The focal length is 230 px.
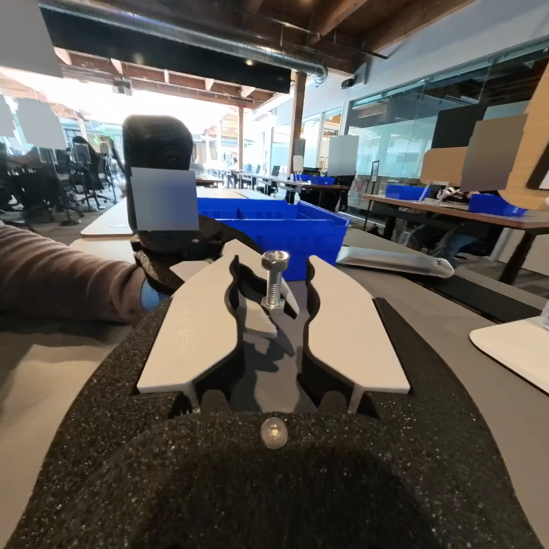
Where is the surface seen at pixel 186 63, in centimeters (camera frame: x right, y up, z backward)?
(-159.5, 381.1, -415.1)

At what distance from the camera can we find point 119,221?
636 mm

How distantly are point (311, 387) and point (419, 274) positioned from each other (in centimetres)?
45.1

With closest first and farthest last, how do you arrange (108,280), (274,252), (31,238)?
(274,252), (108,280), (31,238)

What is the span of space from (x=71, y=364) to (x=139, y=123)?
20.4 centimetres

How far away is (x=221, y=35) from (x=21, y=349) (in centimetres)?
528.7

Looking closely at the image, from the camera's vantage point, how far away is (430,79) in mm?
3704

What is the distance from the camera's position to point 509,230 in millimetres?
2981

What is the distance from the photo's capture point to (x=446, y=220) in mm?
1573

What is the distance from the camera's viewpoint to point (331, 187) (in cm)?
325.1

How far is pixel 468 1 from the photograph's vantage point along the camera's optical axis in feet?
9.886

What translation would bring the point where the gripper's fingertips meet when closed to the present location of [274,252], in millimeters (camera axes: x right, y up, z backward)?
(1, 4, -5)

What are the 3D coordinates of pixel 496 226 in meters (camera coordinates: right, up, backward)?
(1.309, 0.284, -1.360)

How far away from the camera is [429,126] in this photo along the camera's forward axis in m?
3.826

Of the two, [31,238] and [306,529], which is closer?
[306,529]

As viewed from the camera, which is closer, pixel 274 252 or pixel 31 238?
pixel 274 252

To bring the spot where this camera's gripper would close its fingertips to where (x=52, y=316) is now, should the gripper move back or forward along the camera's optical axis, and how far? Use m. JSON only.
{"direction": "forward", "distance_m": 0.105}

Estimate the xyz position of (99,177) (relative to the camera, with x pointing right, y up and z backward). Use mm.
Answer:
(-3371, 1858, -4434)

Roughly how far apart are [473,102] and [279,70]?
346.9 centimetres

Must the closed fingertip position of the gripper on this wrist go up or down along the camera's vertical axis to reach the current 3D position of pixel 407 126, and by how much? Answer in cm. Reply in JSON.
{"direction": "up", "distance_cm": 265.4}

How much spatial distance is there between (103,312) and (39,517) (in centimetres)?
23.9

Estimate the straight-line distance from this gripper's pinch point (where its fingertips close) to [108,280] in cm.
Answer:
19.0

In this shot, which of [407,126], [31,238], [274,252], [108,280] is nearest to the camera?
[274,252]

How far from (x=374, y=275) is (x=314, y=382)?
1.283ft

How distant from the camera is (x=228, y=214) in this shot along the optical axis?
0.486 meters

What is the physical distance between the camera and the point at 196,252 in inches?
7.83

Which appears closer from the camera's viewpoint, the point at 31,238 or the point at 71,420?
the point at 71,420
